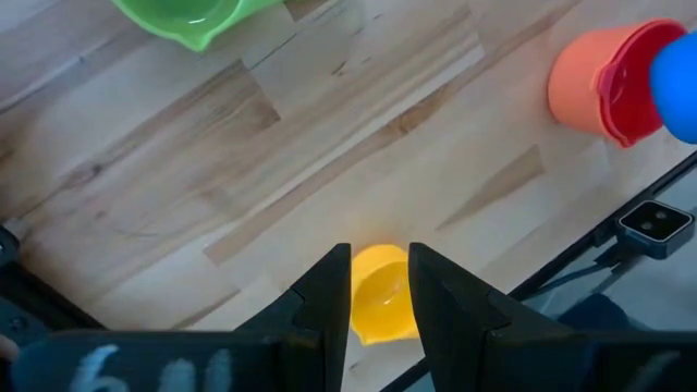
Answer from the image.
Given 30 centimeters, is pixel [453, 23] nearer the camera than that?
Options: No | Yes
Yes
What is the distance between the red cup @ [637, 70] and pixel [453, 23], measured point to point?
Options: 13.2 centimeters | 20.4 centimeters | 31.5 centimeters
13.2 centimeters
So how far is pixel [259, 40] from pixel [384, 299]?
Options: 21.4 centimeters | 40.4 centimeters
21.4 centimeters
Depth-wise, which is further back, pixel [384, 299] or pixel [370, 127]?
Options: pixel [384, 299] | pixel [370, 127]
pixel [384, 299]
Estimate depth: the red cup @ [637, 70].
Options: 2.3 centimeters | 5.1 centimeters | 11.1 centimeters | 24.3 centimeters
24.3 centimeters
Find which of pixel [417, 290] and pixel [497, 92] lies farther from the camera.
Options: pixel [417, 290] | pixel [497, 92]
pixel [497, 92]
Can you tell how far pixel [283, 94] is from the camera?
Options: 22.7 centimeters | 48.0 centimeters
22.7 centimeters
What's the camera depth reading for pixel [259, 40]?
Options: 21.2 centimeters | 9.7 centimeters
21.2 centimeters
